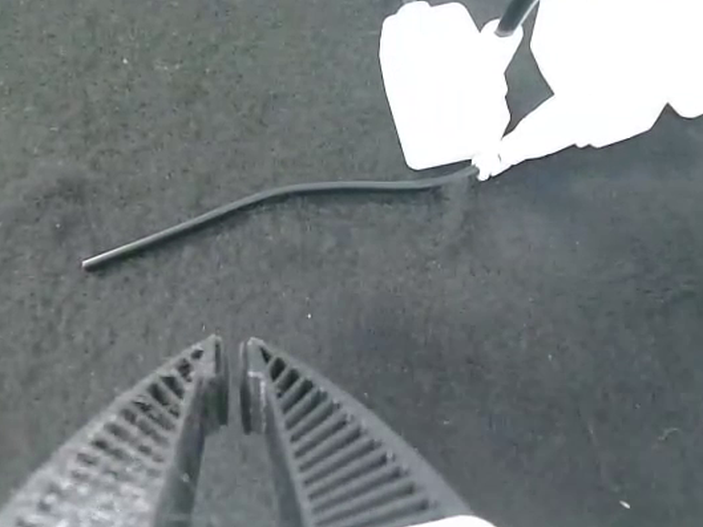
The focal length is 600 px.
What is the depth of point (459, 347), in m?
0.172
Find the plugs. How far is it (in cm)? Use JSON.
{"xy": [443, 80], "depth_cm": 18.3}
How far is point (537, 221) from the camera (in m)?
0.185
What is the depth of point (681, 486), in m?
0.156
